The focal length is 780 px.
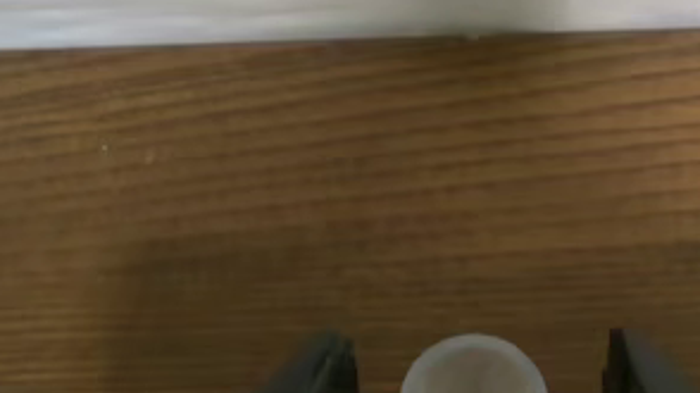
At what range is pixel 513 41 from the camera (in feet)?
0.868

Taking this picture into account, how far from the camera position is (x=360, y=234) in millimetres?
243

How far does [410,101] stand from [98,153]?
0.345 ft

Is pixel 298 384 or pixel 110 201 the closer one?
pixel 298 384

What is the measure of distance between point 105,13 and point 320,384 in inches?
8.81

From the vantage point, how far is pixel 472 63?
263mm

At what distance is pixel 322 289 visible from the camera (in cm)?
23.8

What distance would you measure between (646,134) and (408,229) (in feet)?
0.272

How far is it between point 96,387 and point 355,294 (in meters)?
0.077

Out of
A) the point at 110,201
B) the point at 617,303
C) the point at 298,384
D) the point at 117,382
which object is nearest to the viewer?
the point at 298,384

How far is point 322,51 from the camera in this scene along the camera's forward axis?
0.277 metres

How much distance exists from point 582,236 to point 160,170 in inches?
5.43

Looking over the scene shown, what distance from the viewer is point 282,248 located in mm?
246

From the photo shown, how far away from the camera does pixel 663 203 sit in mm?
229

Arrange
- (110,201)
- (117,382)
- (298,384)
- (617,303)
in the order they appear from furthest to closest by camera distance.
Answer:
(110,201) → (117,382) → (617,303) → (298,384)

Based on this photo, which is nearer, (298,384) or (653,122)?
(298,384)

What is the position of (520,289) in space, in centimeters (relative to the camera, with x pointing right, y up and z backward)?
(5.0, -2.7, -22.6)

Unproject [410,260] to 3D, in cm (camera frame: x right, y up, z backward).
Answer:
(1.9, -1.9, -23.6)

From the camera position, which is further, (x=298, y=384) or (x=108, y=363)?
(x=108, y=363)

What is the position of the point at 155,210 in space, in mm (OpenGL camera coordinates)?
(-60, -4, -261)

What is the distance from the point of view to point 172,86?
0.927ft

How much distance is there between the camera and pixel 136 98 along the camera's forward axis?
283 mm

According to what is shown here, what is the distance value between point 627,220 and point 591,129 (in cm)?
3.4
